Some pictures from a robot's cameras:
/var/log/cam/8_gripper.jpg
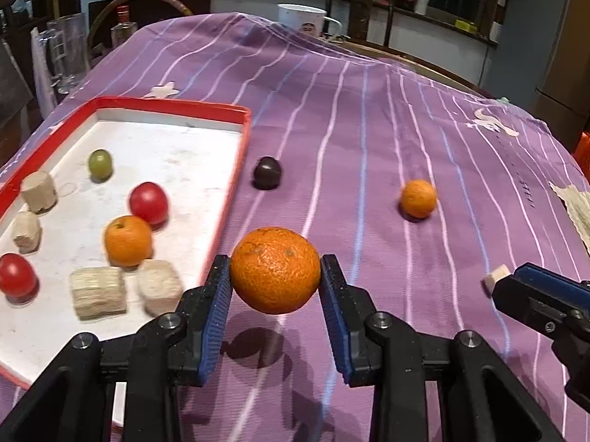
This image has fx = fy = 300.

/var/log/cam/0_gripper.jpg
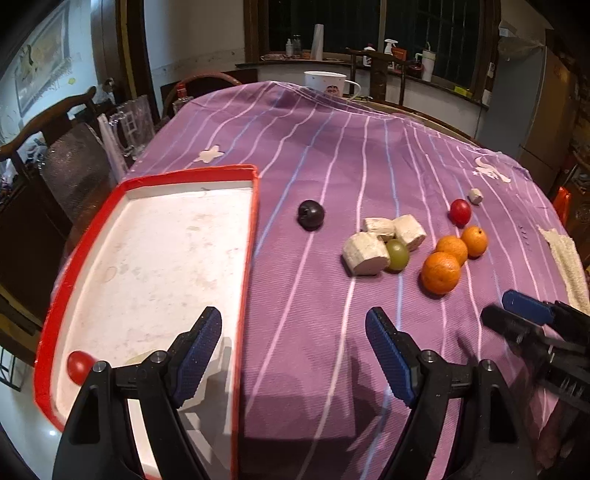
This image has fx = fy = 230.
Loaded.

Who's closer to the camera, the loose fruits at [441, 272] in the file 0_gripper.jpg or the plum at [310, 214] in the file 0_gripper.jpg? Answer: The loose fruits is closest.
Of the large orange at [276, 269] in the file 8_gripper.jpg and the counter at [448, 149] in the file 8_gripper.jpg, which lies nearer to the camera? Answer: Closer: the large orange
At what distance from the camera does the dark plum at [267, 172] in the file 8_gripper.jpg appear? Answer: Roughly 25.1 cm from the viewpoint.
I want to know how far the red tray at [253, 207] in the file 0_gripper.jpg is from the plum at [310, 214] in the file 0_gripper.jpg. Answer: Just about 5.3 cm.
